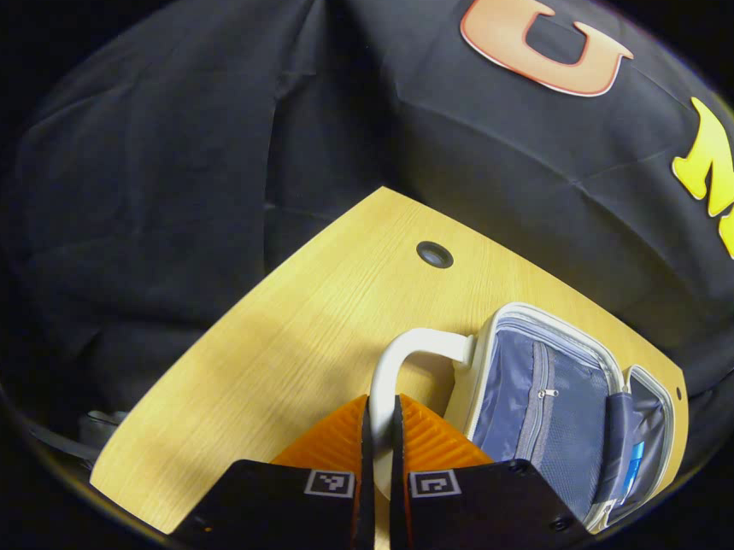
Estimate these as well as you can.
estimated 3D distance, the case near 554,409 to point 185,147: 22.9in
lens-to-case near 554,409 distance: 6.3in
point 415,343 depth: 6.5in
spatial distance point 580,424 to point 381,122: 20.3in
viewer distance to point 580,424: 5.9in
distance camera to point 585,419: 6.0in
